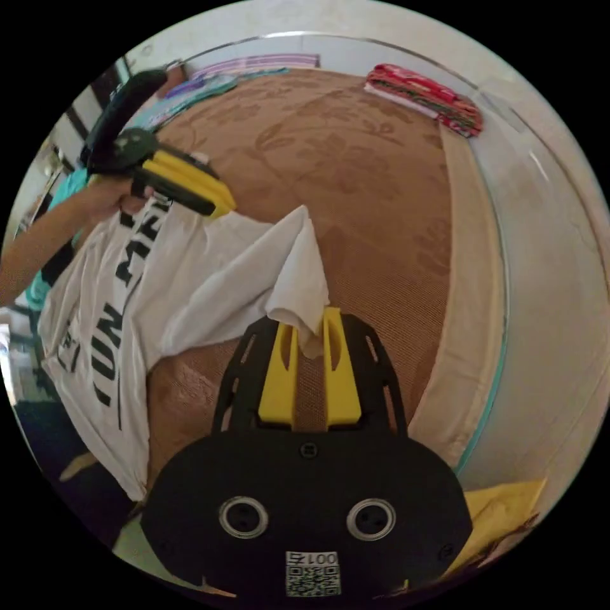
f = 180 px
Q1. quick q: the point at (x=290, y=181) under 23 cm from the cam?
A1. No.

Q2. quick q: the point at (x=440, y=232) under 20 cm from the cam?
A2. No.

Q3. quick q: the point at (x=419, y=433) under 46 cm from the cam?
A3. Yes.

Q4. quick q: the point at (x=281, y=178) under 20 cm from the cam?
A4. No.

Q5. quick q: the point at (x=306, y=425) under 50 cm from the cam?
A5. Yes.

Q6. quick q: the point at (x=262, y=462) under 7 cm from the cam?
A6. Yes.

